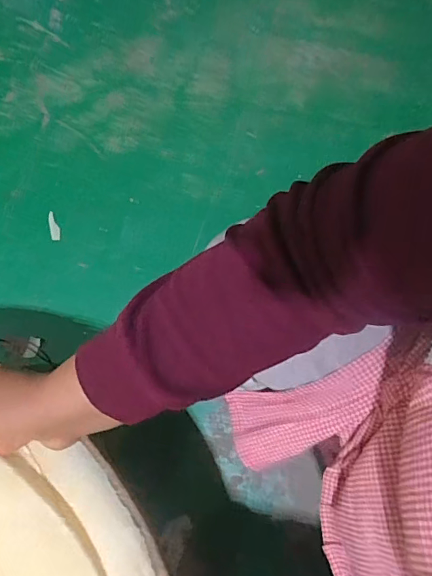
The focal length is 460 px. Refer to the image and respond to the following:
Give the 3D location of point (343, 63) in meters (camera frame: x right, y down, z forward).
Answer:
(0.276, -0.493, 0.977)

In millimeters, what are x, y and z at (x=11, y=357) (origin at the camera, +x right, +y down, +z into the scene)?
(-356, 117, 799)

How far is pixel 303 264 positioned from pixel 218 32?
35.53 inches

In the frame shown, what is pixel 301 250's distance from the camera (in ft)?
0.957

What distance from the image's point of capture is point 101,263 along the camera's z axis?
0.867 meters

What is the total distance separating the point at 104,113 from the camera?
0.948 m

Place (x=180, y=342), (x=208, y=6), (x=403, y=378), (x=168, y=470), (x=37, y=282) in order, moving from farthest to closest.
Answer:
(x=208, y=6), (x=37, y=282), (x=168, y=470), (x=403, y=378), (x=180, y=342)

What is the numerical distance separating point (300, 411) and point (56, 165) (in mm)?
740

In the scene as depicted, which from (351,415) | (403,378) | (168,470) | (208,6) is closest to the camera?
(403,378)

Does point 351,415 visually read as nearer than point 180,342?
No

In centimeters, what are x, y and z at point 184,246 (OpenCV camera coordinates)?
(-6.2, -8.3, 87.6)

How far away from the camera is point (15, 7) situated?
3.438 feet

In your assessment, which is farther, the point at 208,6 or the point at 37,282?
the point at 208,6

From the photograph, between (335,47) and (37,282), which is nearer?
(37,282)

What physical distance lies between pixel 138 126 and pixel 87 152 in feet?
0.395

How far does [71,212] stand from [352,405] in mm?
678

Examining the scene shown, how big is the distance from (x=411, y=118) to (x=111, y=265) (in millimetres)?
650

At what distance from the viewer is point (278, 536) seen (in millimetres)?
726

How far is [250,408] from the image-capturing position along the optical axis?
47.4 cm

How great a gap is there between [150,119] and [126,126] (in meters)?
0.054

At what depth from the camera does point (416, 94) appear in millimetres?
912

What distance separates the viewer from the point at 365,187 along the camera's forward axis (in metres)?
0.282

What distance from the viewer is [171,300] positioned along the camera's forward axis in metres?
0.325
